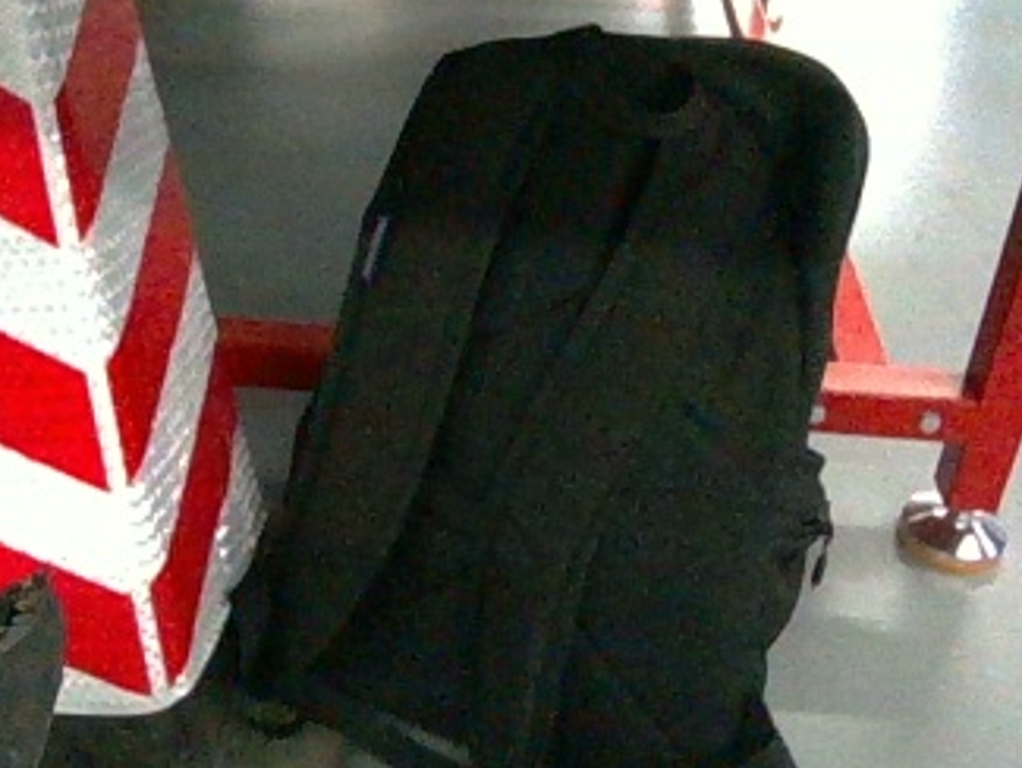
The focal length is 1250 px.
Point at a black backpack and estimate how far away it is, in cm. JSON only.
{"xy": [526, 580], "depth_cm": 69.1}
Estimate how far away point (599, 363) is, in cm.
66.8
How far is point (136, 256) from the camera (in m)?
0.64
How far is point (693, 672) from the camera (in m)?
0.70
